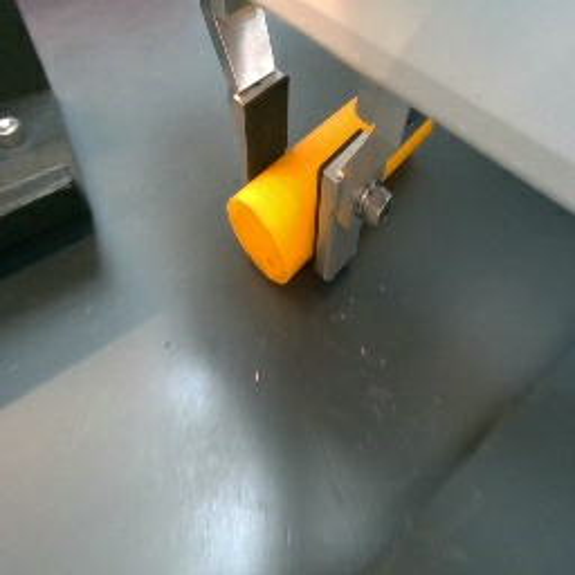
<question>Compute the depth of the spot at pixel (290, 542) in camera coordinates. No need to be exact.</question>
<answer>approximately 102 mm</answer>
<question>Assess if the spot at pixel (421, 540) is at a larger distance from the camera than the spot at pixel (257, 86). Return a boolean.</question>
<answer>false</answer>
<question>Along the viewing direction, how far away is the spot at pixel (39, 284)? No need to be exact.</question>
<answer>approximately 139 mm</answer>
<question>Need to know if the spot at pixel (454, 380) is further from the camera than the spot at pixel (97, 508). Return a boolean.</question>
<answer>true</answer>
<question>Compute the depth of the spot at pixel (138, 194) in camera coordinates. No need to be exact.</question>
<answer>approximately 162 mm</answer>
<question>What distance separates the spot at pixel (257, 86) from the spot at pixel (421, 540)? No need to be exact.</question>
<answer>approximately 122 mm</answer>
